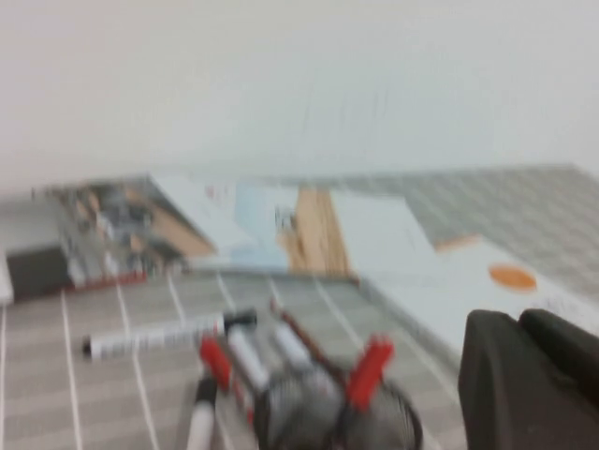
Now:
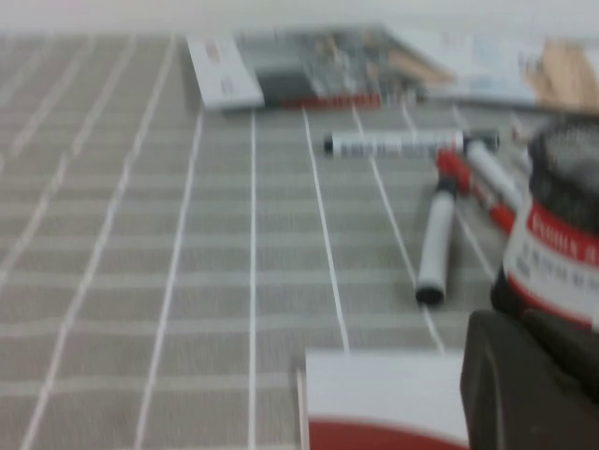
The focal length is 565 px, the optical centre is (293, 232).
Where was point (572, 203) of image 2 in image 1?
out of view
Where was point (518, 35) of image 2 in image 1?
[277, 178]
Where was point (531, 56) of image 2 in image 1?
[286, 211]
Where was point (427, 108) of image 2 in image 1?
[193, 278]
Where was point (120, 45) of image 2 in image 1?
out of view
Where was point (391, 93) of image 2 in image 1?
[156, 269]
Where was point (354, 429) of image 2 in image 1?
out of view
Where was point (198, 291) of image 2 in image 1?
out of view
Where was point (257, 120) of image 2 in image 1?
[9, 319]
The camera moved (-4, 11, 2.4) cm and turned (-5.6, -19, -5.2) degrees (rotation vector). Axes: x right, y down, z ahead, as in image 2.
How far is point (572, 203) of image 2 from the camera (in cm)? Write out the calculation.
Match in image 1: out of view, so can't triangulate
Depth by eye ≈ 25.0 cm
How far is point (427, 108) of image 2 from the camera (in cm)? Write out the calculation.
Match in image 1: (193, 278)
Lens distortion: small
Corrected for the turn = (193, 278) rotated by (5.6, 19, 5.2) degrees = (381, 222)
Disparity in y = 222 − 108 = 114 px
Pixels from centre = 222 − 232 = -10 px
Depth = (focal length × move down − pixels from centre × move ahead) / disparity = (565 × 11 − (-10) × 2.4) / 114 = (6215 − (-24)) / 114 = 6239 / 114 = 54.7 cm
